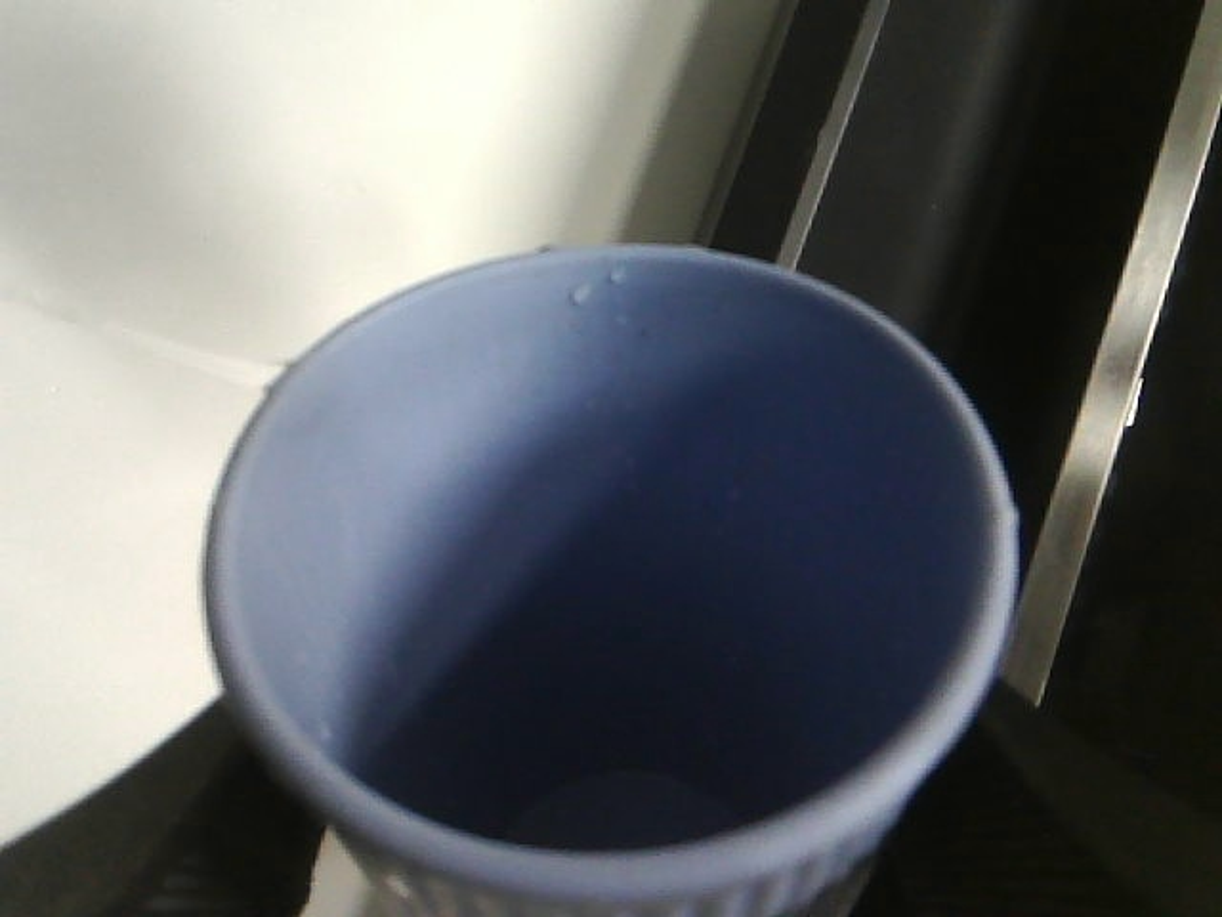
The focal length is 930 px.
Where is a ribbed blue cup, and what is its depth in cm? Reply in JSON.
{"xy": [613, 575], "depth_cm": 14.2}
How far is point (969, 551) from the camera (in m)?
0.09
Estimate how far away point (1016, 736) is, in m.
0.09
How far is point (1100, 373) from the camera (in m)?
0.29
